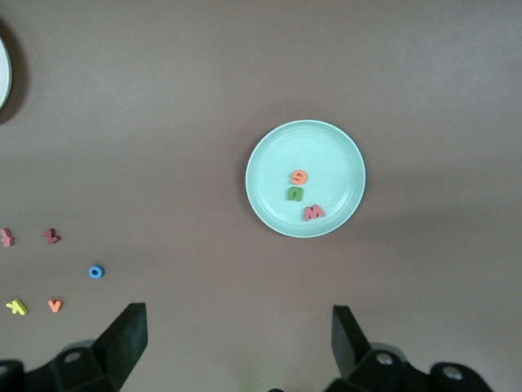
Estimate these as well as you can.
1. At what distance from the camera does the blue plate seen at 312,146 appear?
20.8 inches.
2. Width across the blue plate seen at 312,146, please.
7.8 inches, roughly.
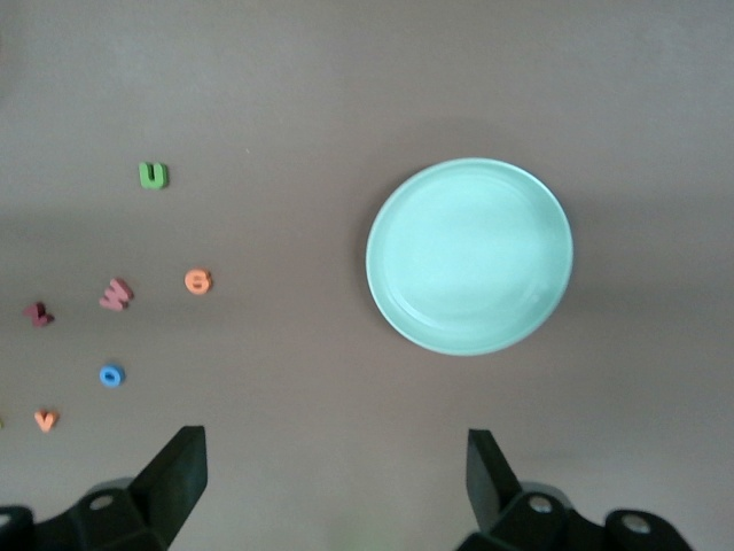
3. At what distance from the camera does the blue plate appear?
17.6 inches.
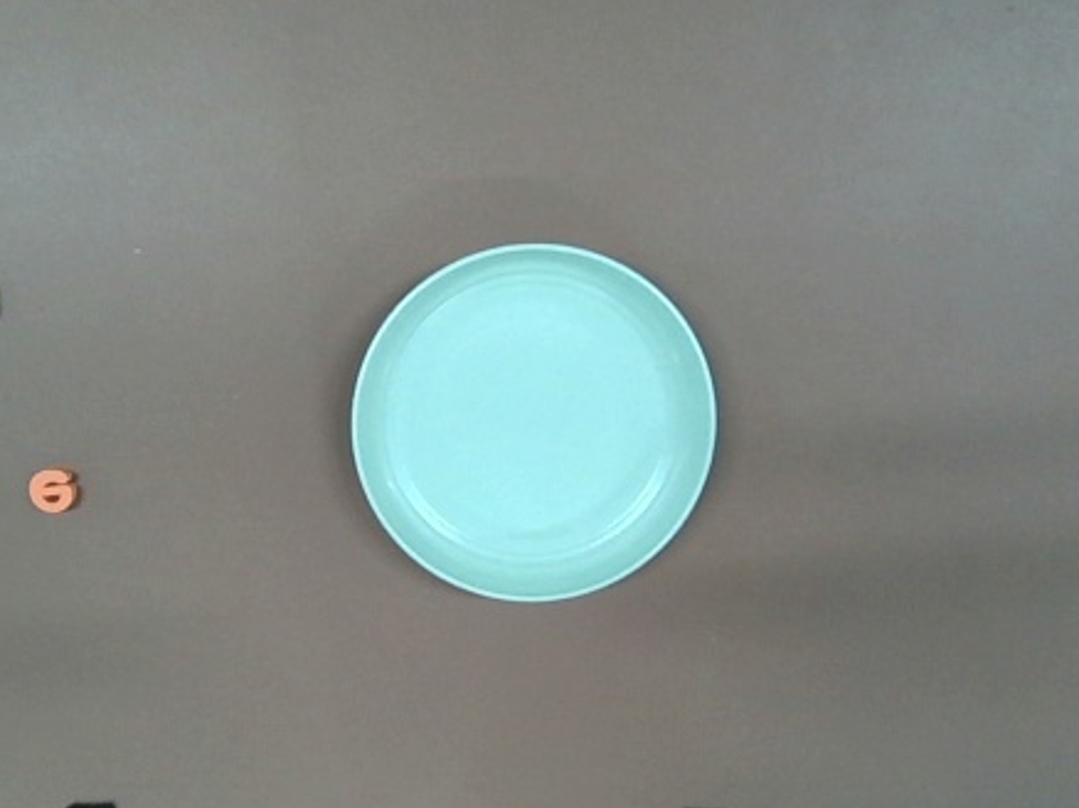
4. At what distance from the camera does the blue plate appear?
21.2 inches.
